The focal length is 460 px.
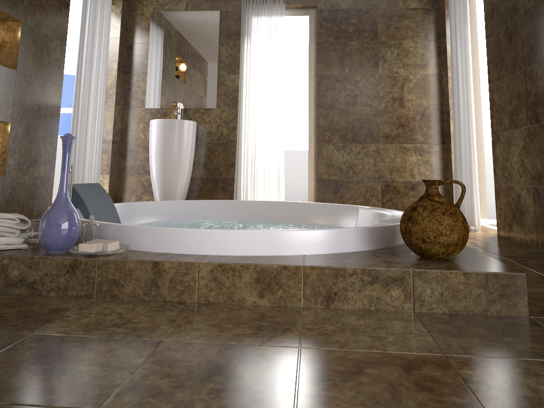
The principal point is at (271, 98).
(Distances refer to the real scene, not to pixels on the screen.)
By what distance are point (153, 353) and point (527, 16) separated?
109 inches

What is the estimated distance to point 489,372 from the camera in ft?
3.17

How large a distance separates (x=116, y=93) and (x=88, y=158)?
0.89 metres

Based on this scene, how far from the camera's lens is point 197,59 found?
4922mm

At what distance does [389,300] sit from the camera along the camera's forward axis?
1397 mm

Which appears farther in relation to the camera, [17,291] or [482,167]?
[482,167]

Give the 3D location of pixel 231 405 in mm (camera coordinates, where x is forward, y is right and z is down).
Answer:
(811, -71, 542)

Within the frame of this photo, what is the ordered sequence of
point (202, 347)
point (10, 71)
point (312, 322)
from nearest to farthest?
point (202, 347) < point (312, 322) < point (10, 71)

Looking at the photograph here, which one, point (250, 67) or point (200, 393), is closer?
point (200, 393)

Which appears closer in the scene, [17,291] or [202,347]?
[202,347]

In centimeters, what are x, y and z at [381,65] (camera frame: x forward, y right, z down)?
(475, 113, -34)

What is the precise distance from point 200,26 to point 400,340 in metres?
4.23

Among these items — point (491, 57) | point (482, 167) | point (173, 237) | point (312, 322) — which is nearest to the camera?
point (312, 322)

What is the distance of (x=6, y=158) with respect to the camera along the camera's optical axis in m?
3.06

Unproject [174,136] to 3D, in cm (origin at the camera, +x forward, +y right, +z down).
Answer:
(438, -93, 36)

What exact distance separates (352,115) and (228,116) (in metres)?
1.29

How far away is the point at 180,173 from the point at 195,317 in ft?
10.4

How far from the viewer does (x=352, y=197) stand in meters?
4.56

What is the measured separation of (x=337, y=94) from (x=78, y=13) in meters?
2.84

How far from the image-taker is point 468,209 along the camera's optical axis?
3.72 metres

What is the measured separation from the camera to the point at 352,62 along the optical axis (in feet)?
15.7

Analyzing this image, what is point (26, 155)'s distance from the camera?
10.7 feet

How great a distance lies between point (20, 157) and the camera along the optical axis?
3.21 m
